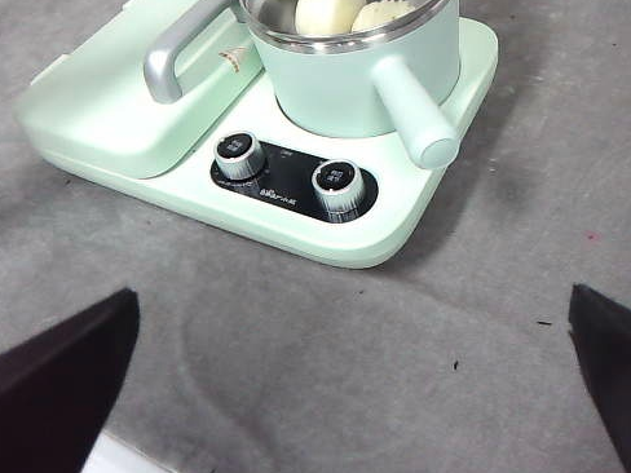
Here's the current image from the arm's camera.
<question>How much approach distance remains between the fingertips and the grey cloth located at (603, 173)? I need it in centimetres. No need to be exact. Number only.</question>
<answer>30</answer>
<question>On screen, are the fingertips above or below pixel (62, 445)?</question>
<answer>above</answer>
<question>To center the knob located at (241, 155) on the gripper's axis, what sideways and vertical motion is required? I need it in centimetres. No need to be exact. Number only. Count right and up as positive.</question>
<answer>(-8, -7)</answer>
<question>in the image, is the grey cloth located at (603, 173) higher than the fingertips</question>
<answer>yes</answer>
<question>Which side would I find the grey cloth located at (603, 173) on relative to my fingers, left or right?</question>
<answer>right</answer>
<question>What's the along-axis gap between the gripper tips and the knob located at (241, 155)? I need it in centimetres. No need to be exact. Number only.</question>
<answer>29</answer>
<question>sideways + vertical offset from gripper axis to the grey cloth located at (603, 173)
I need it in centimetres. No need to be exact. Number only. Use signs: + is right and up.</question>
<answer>(19, -9)</answer>
